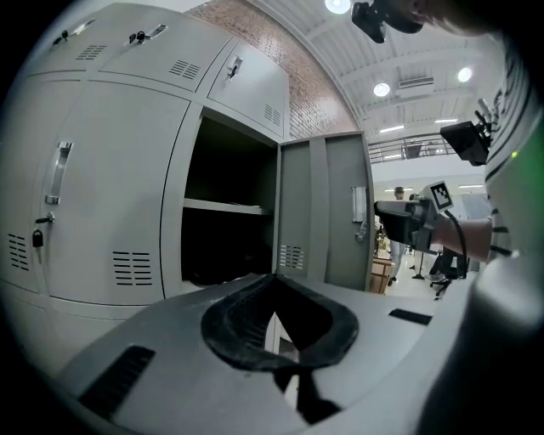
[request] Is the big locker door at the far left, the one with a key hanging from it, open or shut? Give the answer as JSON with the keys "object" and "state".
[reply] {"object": "locker door", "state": "shut"}
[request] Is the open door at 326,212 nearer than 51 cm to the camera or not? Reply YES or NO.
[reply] YES
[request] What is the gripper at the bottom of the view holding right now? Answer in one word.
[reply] Nothing
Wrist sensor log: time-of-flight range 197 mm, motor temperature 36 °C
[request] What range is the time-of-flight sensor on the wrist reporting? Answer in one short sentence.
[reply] The time-of-flight sensor reports a range of 197 mm.
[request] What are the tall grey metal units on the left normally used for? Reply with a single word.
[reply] Storage
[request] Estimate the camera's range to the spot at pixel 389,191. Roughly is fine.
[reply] I'd estimate 330 cm.
